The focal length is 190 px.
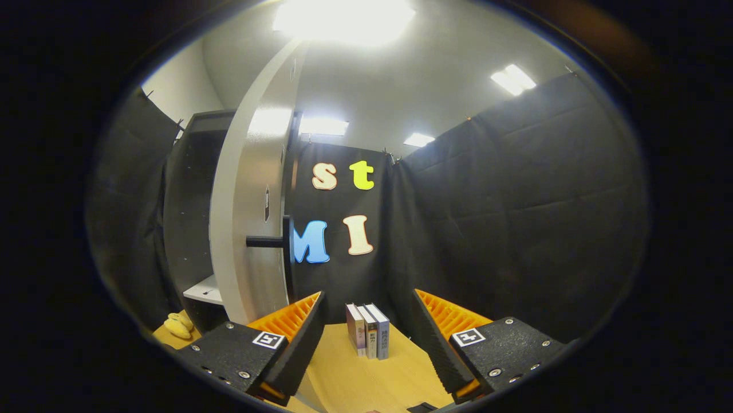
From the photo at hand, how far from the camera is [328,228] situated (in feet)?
1.299

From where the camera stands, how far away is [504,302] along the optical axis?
178mm

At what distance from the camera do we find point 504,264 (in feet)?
0.628

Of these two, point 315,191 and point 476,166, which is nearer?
point 476,166

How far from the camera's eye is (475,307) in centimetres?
22.3

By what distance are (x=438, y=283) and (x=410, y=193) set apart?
22.9 centimetres

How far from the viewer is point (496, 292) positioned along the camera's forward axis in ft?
0.641

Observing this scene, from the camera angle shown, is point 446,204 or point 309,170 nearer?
point 446,204

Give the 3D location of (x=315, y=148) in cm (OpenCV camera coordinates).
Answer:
(-13.7, -18.7, 44.5)

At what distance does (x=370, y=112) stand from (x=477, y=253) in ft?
2.965

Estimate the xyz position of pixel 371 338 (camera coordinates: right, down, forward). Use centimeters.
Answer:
(0.5, 16.0, 15.8)

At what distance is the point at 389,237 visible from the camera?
417 mm

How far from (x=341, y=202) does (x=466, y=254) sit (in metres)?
0.294

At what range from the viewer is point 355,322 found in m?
0.163

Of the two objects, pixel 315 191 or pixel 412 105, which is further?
pixel 412 105

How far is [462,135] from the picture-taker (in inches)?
10.61

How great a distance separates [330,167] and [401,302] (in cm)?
40.1
